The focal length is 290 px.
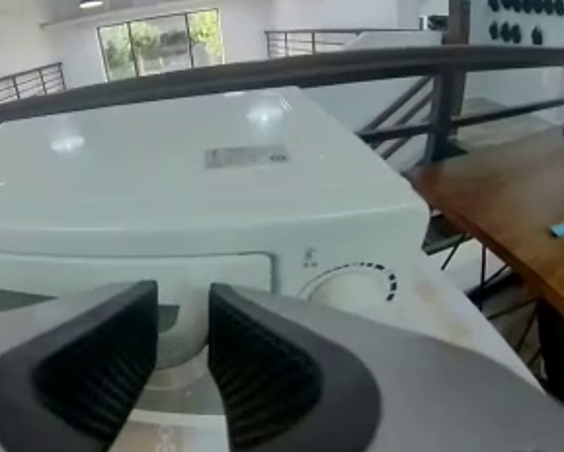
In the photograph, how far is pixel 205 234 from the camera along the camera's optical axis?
127mm

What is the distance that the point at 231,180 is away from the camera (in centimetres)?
14.6

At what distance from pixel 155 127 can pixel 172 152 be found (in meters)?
0.07

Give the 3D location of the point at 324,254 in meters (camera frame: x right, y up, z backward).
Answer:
(0.020, -0.013, -0.145)

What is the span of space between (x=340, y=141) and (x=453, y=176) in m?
0.69

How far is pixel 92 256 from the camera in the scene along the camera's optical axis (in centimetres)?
12.0

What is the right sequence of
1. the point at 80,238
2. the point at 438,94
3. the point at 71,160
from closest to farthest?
the point at 80,238
the point at 71,160
the point at 438,94

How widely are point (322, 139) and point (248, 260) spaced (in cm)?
9.1

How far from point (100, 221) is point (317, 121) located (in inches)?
6.28

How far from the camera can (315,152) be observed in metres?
0.17

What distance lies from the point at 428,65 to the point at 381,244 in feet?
2.63

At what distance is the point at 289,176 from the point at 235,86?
1.841 feet

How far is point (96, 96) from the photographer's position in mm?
520

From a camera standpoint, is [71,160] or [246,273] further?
[71,160]

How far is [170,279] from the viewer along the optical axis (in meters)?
0.13

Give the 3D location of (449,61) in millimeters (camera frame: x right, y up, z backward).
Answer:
(502, 422, -743)

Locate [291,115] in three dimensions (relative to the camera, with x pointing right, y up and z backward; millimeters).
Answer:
(10, 84, -223)

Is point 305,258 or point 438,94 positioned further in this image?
point 438,94

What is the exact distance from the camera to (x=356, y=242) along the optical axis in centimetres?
14.7

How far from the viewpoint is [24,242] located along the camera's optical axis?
4.32 inches

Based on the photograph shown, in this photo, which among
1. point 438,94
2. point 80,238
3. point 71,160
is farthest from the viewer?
point 438,94

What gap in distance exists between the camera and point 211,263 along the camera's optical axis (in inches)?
5.16
